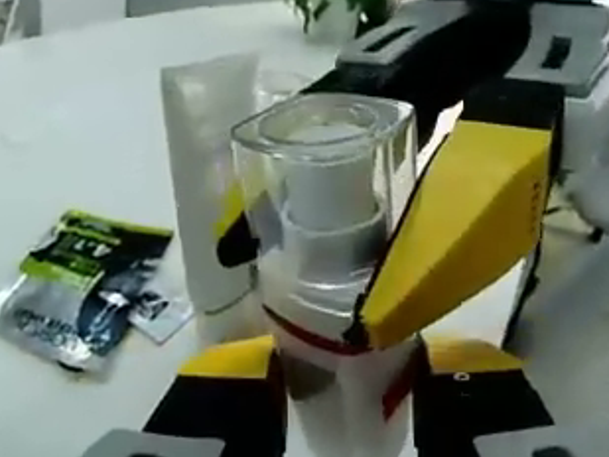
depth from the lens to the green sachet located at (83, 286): 29.0cm
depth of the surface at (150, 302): 29.4cm
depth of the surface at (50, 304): 26.9cm
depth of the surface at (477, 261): 6.9cm
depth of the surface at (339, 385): 9.0cm
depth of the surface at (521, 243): 7.6cm
